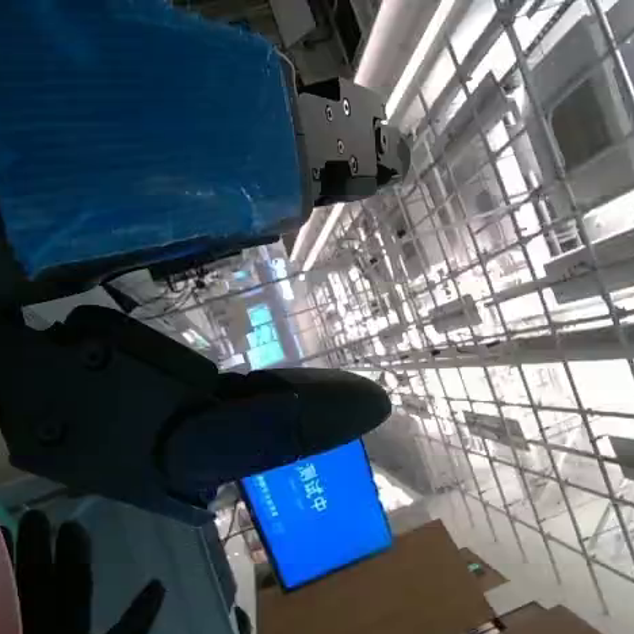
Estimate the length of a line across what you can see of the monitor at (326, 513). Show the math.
True span: about 32.8 cm
Endpoints: (261, 536), (376, 497)
Apparent span = sqrt((376 - 261)^2 + (536 - 497)^2) = 121 px
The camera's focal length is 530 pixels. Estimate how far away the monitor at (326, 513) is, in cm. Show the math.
Depth = focal length * true span / apparent span = 530 * 32.8 / 121 = 143.7 cm
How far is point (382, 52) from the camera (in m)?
4.093
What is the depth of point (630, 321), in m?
2.712
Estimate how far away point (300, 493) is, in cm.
138.7
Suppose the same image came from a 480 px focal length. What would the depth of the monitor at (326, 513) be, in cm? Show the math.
Depth = focal length * true span / apparent span = 480 * 32.8 / 121 = 130.1 cm
